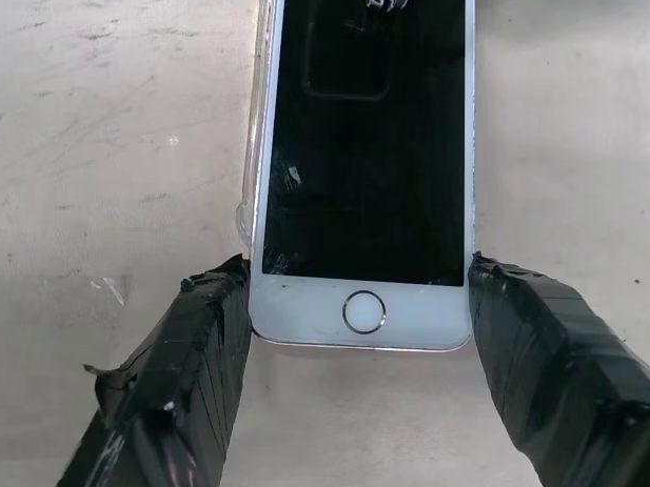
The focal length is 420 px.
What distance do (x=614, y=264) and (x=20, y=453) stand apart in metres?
0.168

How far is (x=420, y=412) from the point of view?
11.0cm

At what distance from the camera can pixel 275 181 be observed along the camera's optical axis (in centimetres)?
10.0

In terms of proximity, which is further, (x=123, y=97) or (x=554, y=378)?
(x=123, y=97)

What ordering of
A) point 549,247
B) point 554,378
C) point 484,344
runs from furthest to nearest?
1. point 549,247
2. point 484,344
3. point 554,378

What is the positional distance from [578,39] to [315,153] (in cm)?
9.8

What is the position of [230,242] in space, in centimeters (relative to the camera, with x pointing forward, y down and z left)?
(11.2, 0.0, 2.5)

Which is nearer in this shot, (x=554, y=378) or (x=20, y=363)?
(x=554, y=378)

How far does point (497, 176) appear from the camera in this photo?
12.2cm

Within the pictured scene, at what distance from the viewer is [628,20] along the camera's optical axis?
13.5 cm

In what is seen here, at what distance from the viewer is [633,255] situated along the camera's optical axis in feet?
0.413

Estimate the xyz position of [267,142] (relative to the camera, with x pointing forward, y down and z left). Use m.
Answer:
(0.100, -0.024, 0.014)

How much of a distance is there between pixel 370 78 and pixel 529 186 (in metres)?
0.057

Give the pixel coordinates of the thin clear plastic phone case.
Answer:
[252, 147]

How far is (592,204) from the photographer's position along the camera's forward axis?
0.412 ft

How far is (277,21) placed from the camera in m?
0.105

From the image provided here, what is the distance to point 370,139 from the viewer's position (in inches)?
4.06

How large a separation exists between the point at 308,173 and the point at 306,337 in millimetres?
39
